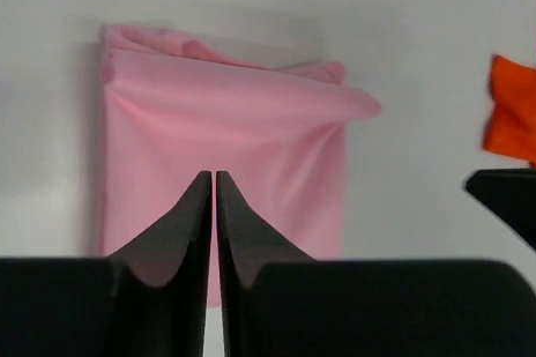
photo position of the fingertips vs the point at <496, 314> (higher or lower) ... higher
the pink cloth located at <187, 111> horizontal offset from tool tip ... 2.0 cm to the left
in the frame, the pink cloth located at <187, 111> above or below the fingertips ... above
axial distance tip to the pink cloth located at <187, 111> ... 13.1 cm
